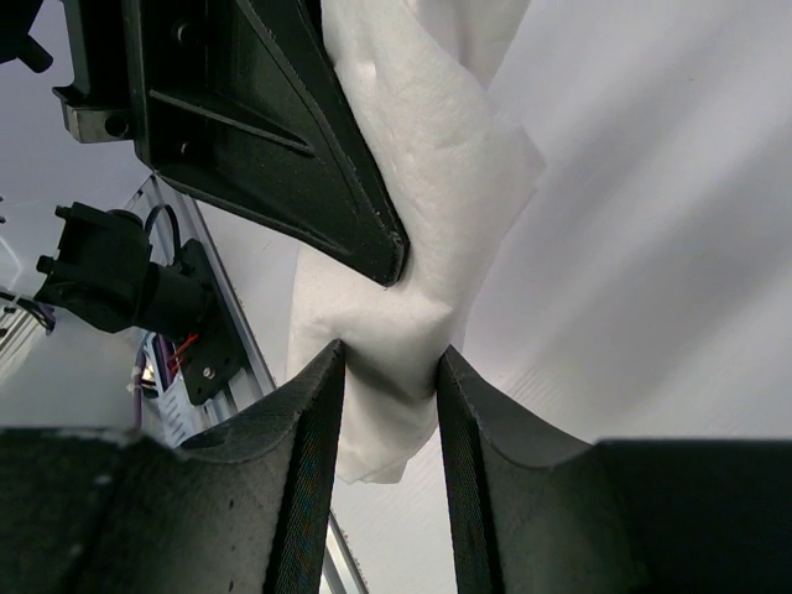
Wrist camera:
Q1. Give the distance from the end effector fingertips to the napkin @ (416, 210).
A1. I estimate 5.8 cm.

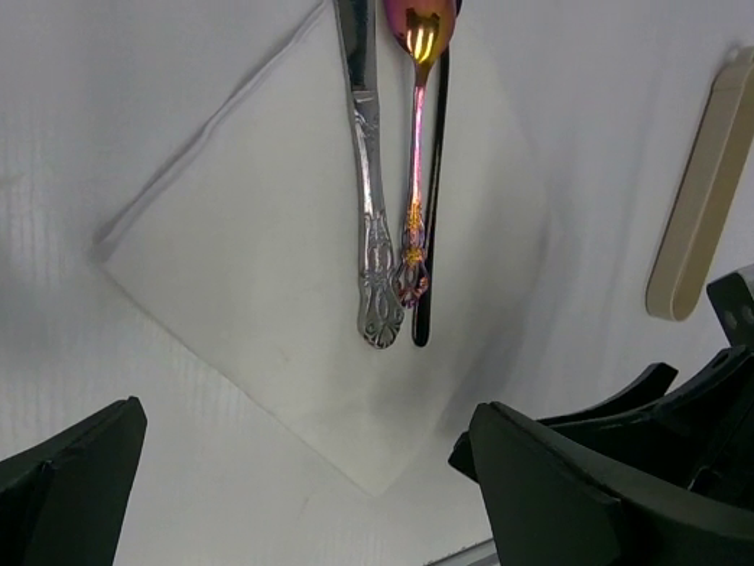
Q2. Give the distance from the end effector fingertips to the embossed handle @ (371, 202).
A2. I estimate 14.4 cm.

